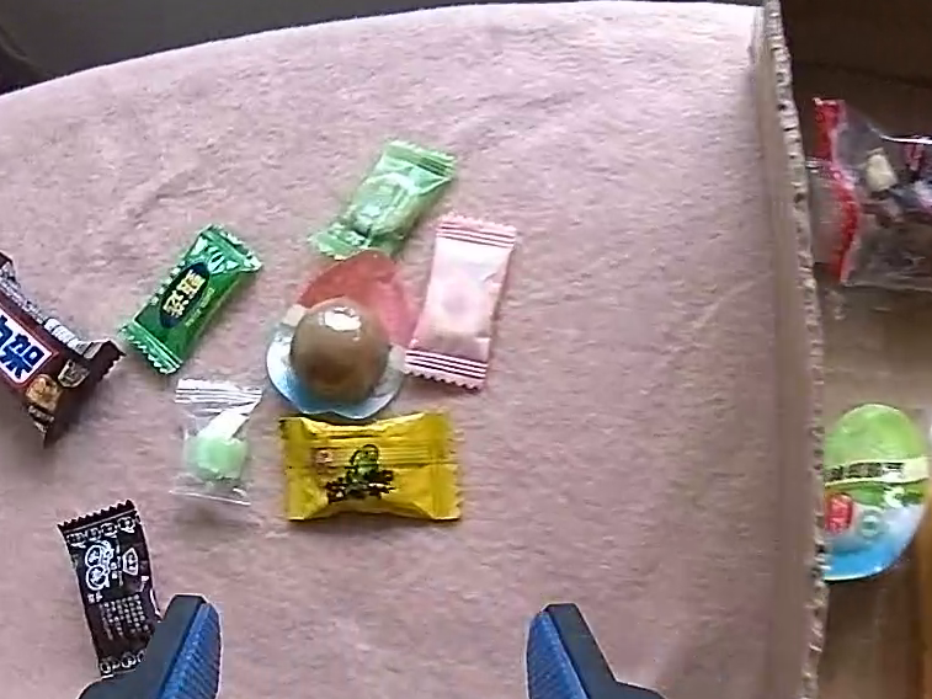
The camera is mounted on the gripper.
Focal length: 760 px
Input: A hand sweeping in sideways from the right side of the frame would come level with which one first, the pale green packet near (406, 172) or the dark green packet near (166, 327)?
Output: the pale green packet
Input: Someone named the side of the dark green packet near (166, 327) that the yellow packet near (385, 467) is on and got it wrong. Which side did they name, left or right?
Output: left
